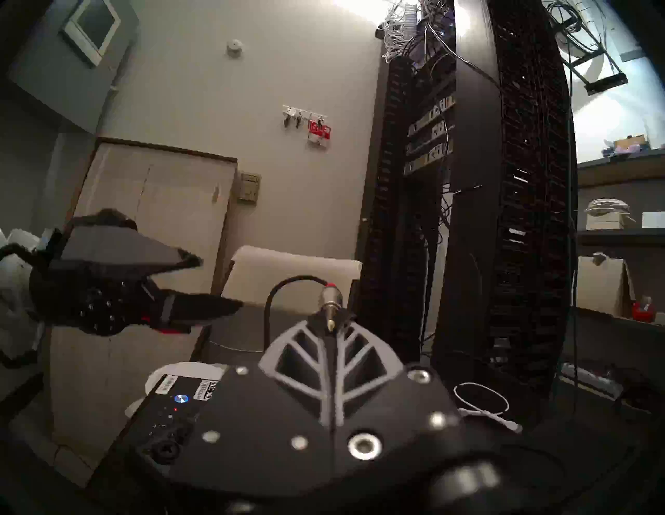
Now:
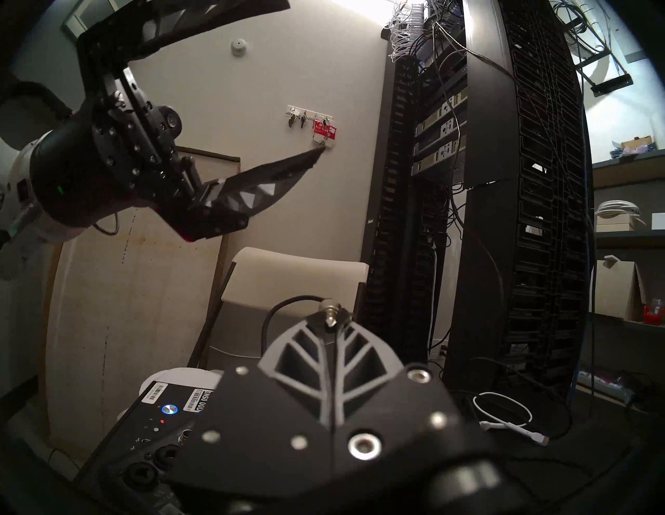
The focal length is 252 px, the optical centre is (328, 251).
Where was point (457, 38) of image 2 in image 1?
[448, 42]
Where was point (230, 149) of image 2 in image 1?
[227, 150]
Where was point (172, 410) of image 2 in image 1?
[183, 399]
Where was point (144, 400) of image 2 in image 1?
[157, 391]
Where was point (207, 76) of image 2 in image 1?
[204, 77]
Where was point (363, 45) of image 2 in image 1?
[358, 45]
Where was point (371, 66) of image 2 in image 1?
[365, 65]
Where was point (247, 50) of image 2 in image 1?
[243, 51]
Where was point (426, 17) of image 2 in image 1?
[419, 18]
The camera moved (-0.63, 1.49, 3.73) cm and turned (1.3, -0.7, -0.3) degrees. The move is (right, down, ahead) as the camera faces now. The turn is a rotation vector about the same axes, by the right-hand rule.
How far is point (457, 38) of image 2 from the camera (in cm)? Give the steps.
Match in image 1: (448, 42)
Lens distortion: too large to triangulate
Depth ≈ 78.0 cm
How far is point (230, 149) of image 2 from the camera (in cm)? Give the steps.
Match in image 1: (227, 150)
Lens distortion: small
Corrected for the turn = (227, 150) rotated by (-1.3, 0.7, 0.3) degrees = (232, 157)
Parallax in y = 157 - 149 = 8 px, too small to triangulate
Depth ≈ 106.0 cm
